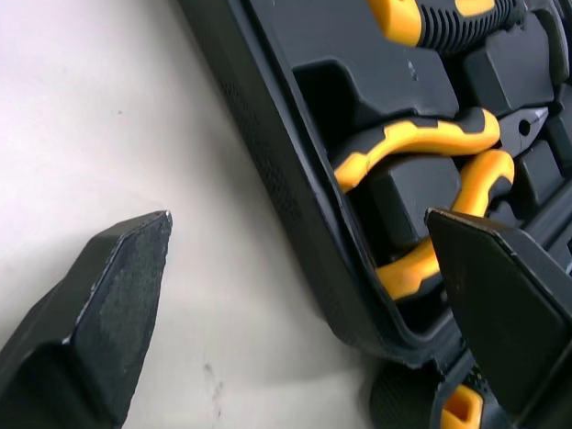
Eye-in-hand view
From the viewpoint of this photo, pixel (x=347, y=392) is 125 millimetres away.
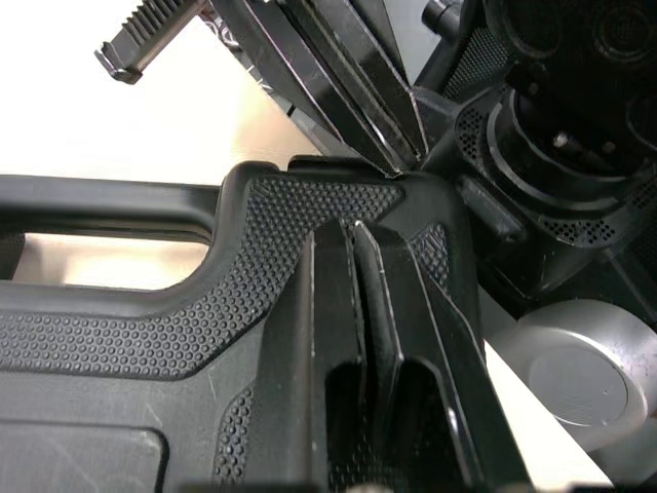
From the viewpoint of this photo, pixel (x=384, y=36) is 91 millimetres away.
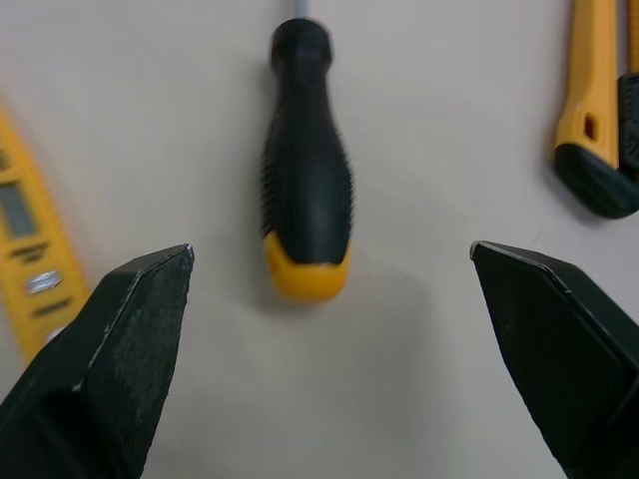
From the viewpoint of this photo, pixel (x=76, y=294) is 99 millimetres away.
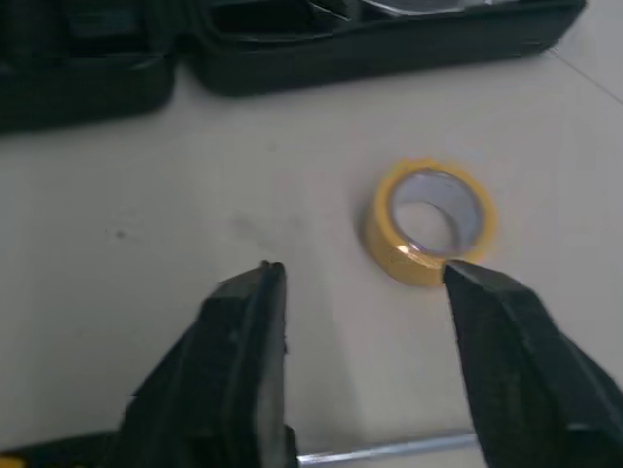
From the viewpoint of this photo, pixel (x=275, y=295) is 81 millimetres away.
